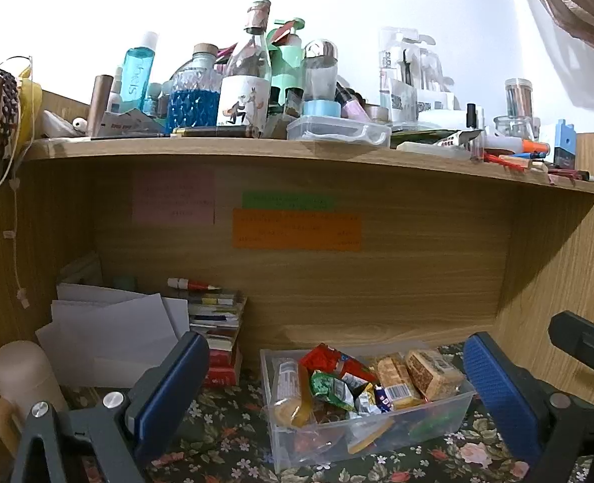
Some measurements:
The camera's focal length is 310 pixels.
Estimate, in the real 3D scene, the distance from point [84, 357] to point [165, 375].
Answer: Straight line: 37.0 centimetres.
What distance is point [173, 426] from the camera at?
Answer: It's about 7.1 centimetres away.
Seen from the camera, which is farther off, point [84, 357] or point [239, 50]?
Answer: Point [84, 357] sits farther back.
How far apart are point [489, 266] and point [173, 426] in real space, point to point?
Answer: My estimate is 60.7 centimetres.
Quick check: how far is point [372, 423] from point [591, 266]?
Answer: I'd say 39.0 centimetres.
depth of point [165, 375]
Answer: The camera is 7.8 centimetres from point [165, 375].
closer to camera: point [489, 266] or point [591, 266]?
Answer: It's point [591, 266].
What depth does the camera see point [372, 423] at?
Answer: About 27.7 centimetres.
